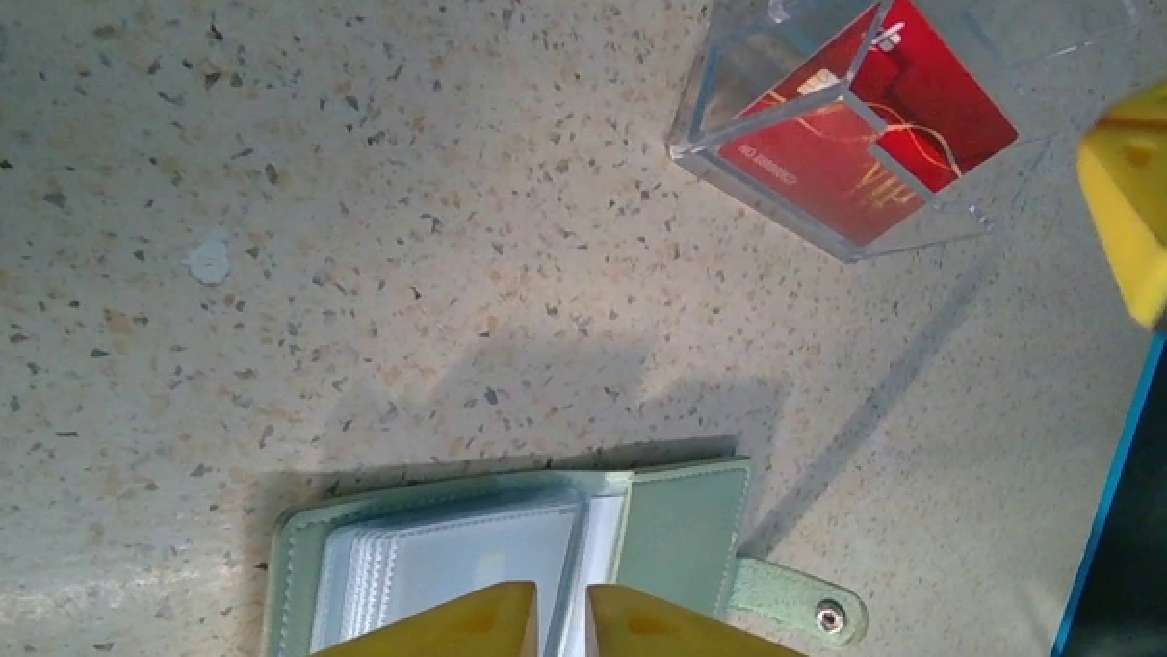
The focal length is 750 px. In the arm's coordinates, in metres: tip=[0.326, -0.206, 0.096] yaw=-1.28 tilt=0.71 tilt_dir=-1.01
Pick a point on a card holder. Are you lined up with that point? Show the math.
Card holder: at (676, 532)
Where the gripper would land if it went straight down: (303, 421)
Offset right in the picture ≈ 0.107 m
Offset up in the picture ≈ -0.061 m
Picture right, in the arm's axes = (cos(yaw), sin(yaw)) = (cos(-1.28), sin(-1.28)) = (0.287, -0.958)
Picture up, in the arm's axes = (-sin(yaw), cos(yaw)) = (0.958, 0.287)
Move = offset right · picture right + offset up · picture up = 0.107 · (0.287, -0.958) + (-0.061) · (0.958, 0.287) = (-0.028, -0.120) m
Target = tip + move = (0.326, -0.206) + (-0.028, -0.120) = (0.298, -0.326) m
Distance to move = √((-0.028)² + (-0.120)²) = 0.123 m
Lined up (within 0.02 m)? 0.123 ≥ 0.02, so no
